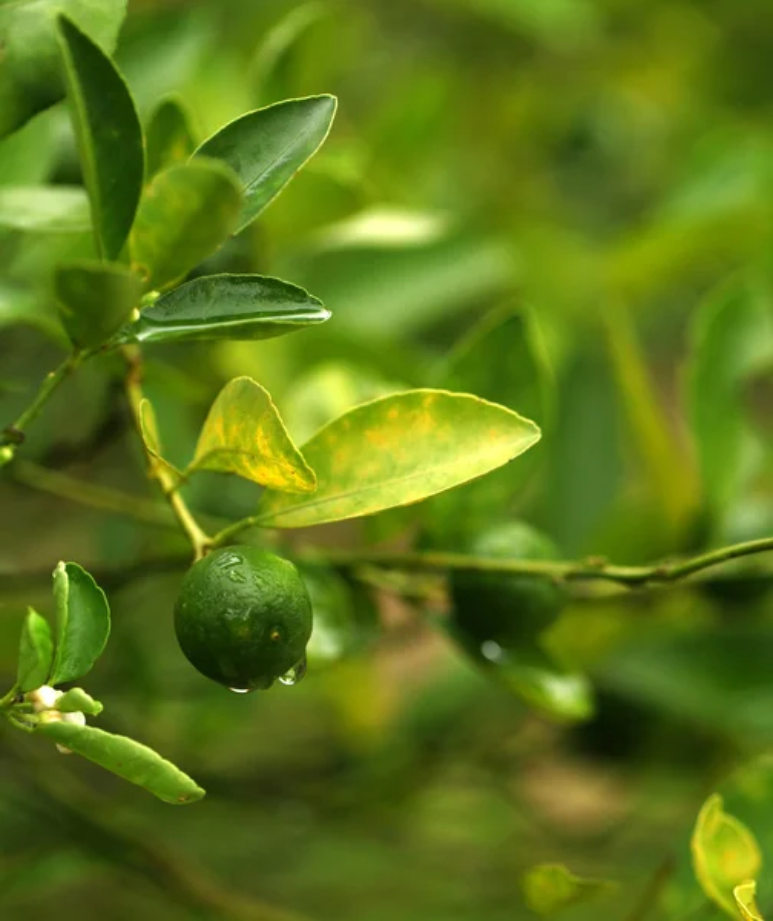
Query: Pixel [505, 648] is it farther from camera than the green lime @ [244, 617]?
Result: Yep
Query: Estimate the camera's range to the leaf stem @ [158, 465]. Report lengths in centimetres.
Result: 40.6 cm
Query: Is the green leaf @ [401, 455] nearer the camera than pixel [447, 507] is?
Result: Yep
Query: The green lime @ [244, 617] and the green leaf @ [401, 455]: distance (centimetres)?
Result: 5.1 cm
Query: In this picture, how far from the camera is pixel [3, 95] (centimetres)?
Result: 39.2 cm
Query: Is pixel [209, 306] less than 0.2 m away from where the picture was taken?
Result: Nope
